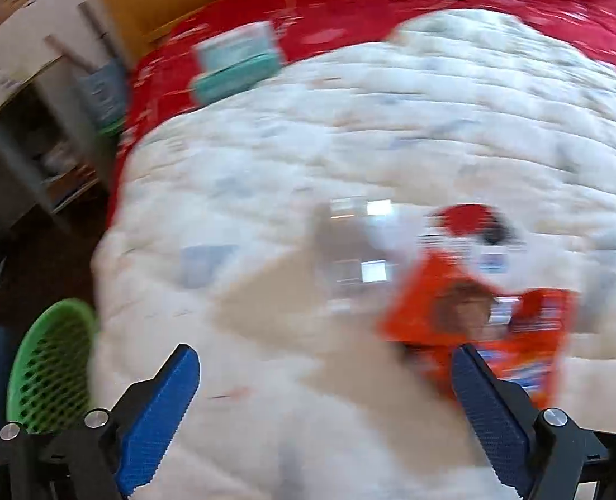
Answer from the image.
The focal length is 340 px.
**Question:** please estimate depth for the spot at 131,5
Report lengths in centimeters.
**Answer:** 115.4 centimetres

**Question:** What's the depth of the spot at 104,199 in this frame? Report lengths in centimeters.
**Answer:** 152.0 centimetres

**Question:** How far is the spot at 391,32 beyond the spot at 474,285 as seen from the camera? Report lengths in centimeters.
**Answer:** 37.3 centimetres

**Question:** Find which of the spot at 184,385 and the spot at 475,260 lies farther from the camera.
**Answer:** The spot at 475,260

